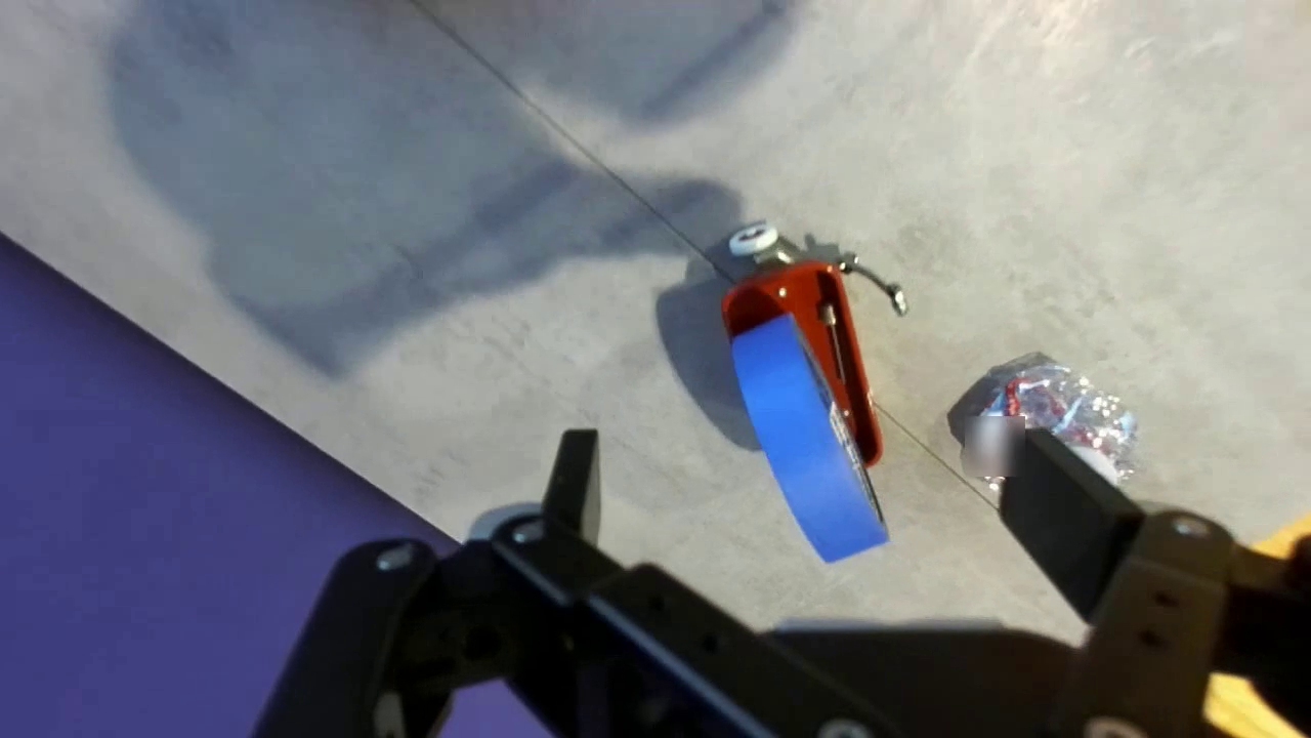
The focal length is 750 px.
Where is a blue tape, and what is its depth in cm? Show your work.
Pixel: (807, 444)
Opposite edges: (754, 328), (856, 553)
Span in pixels = sqrt((856 - 754)^2 + (553 - 328)^2) = 247 px
True span: about 8.9 cm
Distance = focal length * true span / span in pixels = 750 * 8.9 / 247 = 27.0 cm
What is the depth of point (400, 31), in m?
0.309
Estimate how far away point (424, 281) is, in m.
0.359
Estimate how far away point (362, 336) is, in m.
0.376
